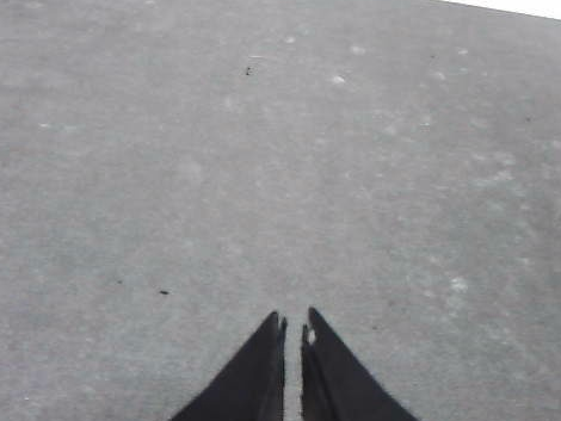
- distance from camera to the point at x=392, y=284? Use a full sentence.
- From the viewpoint of this photo, the point at x=392, y=284 is 28.4 cm away.
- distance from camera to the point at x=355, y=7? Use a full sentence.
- From the viewpoint of this photo, the point at x=355, y=7 is 62.0 cm away.
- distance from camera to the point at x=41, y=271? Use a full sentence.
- From the viewpoint of this photo, the point at x=41, y=271 is 26.3 cm away.
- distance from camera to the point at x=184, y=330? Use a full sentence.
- From the viewpoint of this photo, the point at x=184, y=330 is 24.6 cm away.
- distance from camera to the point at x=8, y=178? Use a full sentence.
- From the viewpoint of this photo, the point at x=8, y=178 is 31.3 cm away.
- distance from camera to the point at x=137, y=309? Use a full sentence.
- From the viewpoint of this photo, the point at x=137, y=309 is 25.2 cm away.
